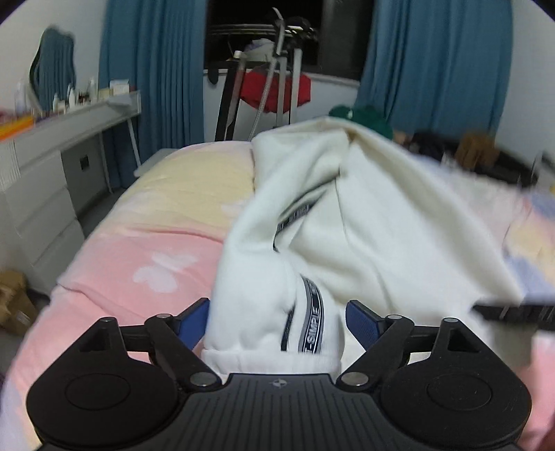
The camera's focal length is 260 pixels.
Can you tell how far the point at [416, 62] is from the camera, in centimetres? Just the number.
140.6
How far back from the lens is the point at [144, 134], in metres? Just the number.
1.633
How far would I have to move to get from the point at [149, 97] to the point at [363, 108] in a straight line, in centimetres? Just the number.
147.9
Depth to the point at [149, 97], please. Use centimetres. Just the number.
148.9
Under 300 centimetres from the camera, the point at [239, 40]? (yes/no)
yes
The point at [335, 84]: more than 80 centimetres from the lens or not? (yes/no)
yes
